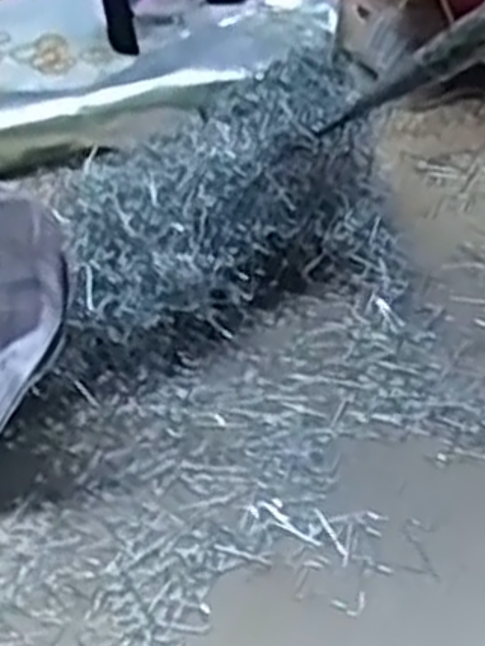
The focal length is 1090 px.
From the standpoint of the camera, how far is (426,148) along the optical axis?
0.88 m

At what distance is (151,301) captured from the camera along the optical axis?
0.67 metres

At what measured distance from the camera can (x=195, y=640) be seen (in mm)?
507

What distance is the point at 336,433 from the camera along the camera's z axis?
616 mm

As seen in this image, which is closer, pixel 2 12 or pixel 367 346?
pixel 367 346

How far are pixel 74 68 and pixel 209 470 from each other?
0.64 metres

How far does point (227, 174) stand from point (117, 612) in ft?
0.95

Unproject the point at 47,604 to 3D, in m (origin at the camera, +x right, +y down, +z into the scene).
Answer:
(-0.097, 0.141, 0.546)

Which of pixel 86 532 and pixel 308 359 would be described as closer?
pixel 86 532

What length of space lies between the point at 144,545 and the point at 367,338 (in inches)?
8.08

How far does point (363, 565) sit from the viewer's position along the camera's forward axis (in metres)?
0.54

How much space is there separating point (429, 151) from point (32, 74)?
0.45 metres

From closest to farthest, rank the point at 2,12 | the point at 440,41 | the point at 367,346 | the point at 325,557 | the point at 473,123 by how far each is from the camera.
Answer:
the point at 325,557, the point at 440,41, the point at 367,346, the point at 473,123, the point at 2,12

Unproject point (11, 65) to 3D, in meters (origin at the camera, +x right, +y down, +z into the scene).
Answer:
(-0.237, -0.265, 1.148)

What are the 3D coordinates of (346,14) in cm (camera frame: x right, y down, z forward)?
(9.7, -28.6, 101.4)

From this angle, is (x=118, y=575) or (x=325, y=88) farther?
(x=325, y=88)

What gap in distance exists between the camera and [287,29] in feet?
3.20

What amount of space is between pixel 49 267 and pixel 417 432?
225 mm

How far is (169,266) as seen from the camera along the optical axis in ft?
2.20

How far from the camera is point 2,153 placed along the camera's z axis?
92.6 centimetres

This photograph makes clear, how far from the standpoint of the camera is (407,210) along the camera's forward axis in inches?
31.20

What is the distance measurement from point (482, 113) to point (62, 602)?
0.58 metres

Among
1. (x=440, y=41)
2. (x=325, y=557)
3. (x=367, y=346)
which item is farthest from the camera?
(x=367, y=346)
